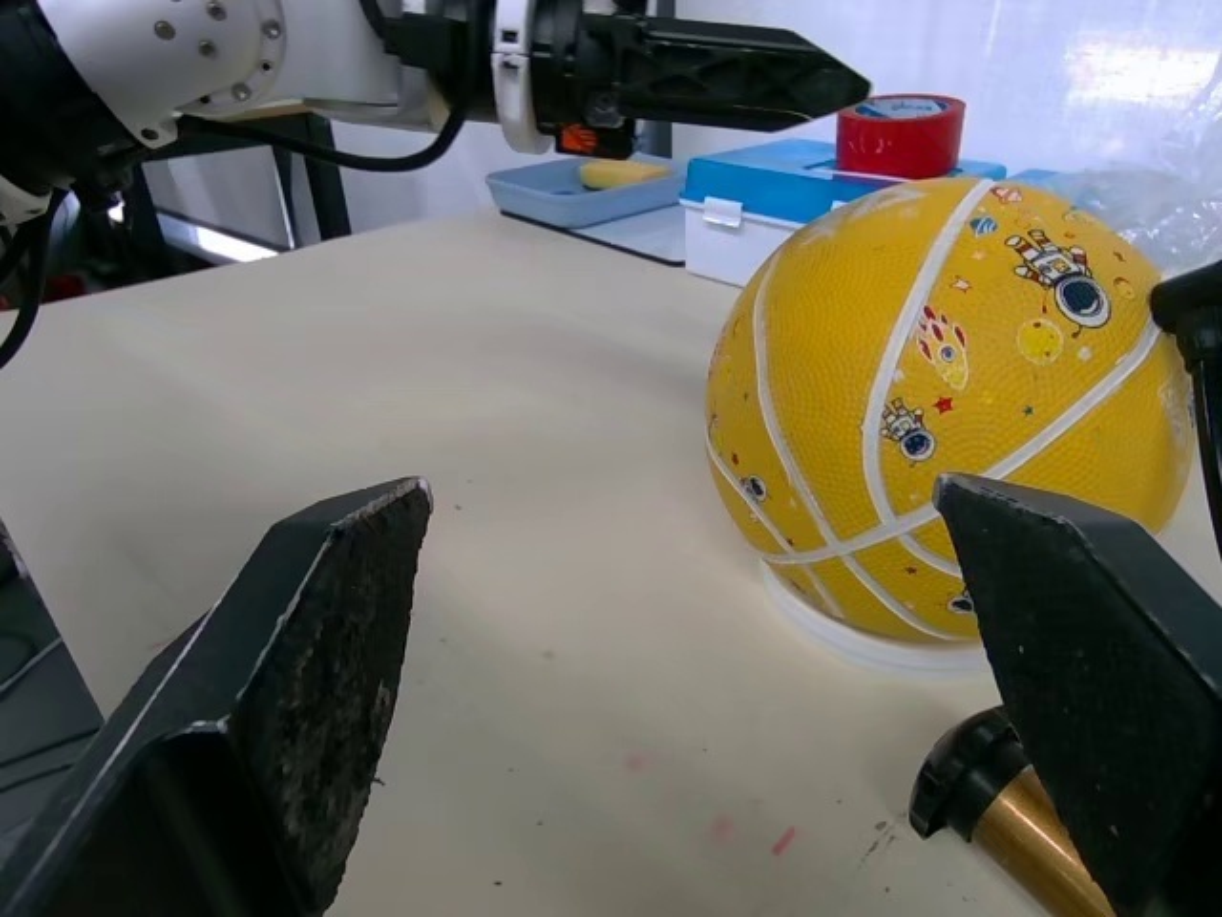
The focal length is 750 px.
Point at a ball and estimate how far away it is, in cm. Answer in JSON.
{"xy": [951, 323], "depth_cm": 20.3}
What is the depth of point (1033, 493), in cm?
8.7
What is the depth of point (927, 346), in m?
0.203
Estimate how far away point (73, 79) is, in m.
0.225
